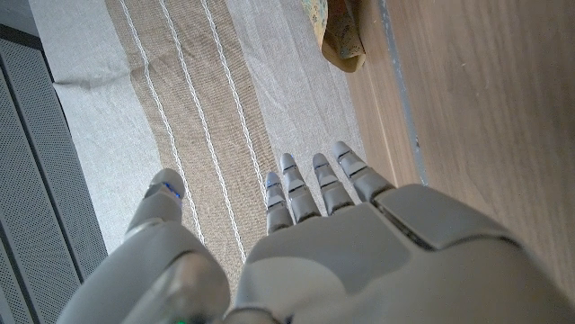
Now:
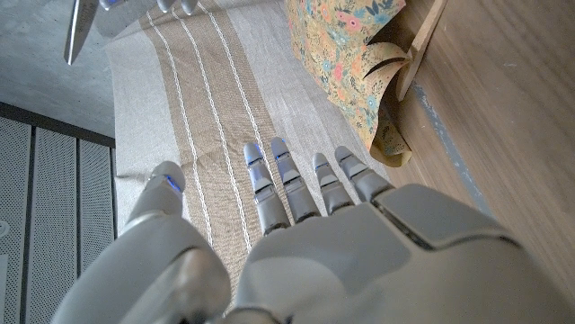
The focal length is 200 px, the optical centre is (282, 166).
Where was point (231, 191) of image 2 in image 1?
[191, 101]
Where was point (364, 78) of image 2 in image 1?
out of view
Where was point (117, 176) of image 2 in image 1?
[55, 83]
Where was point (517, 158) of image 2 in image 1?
[430, 44]
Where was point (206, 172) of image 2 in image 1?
[160, 79]
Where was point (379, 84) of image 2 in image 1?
out of view
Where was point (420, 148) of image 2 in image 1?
[371, 51]
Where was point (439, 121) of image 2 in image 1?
[386, 12]
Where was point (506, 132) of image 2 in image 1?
[427, 15]
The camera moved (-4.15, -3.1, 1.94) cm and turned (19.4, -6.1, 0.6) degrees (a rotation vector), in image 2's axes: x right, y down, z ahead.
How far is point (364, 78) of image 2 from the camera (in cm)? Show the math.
In image 1: out of view, so can't triangulate
Depth ≈ 24.6 cm
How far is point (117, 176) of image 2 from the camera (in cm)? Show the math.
In image 1: (55, 83)
Lens distortion: small, but non-square pixels can throw off triangulation
Depth ≈ 70.8 cm
